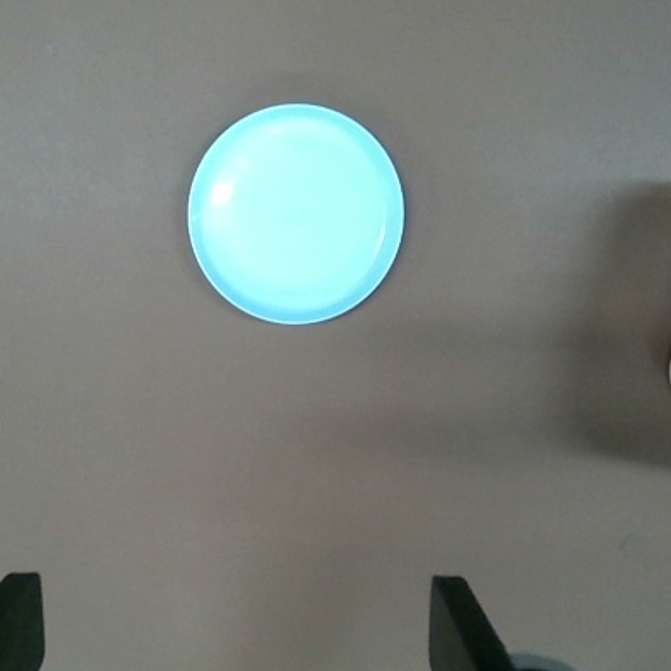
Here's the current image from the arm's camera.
What's the range from the camera to the light blue plate at pixel (296, 199) (inches)? A rough figure will do. 23 inches
need width of the light blue plate at pixel (296, 199)
In inches, please. A rough figure will do. 7 inches
